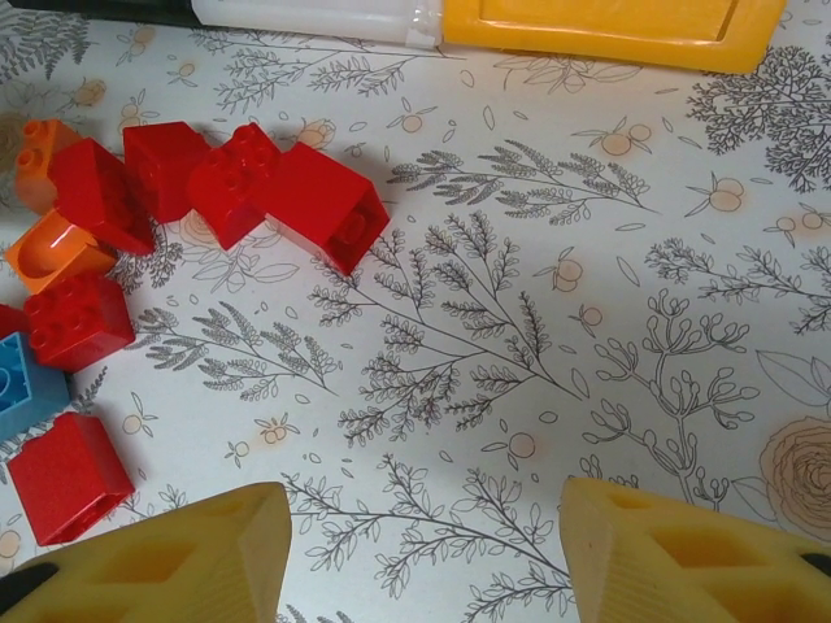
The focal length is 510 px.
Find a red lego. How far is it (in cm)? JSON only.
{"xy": [79, 318], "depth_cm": 20.8}
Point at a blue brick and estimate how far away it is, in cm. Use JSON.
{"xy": [33, 388], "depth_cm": 19.9}
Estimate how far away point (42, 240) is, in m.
0.229
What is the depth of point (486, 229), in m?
0.210
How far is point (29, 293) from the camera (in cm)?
24.1
